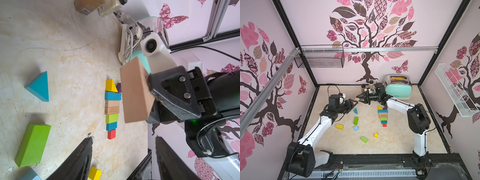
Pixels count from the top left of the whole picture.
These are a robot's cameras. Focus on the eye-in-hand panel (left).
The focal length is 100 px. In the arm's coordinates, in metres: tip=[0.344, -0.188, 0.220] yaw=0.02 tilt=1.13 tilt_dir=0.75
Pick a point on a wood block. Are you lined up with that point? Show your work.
Wood block: pixel (136, 92)
Spot straight below the gripper: (42, 125)
Error right in the image ≈ -0.005 m, after correcting for the viewing angle (in raw pixels, the point is right of the landing spot)
Error up in the image ≈ 0.044 m
Image right, in the arm's axes = (cos(yaw), sin(yaw)) = (cos(0.02), sin(0.02)) = (1.000, 0.020)
Image up, in the arm's axes = (-sin(yaw), cos(yaw)) = (-0.020, 1.000)
Move = error right × image right + error up × image up = -0.005 × (1.000, 0.020) + 0.044 × (-0.020, 1.000) = (-0.006, 0.044) m
Target = tip + move = (0.344, -0.188) + (-0.006, 0.044) = (0.338, -0.144) m
Distance to move = √((-0.006)² + 0.044²) = 0.044 m
Lined up (within 0.02 m)? 0.044 ≥ 0.02, so no
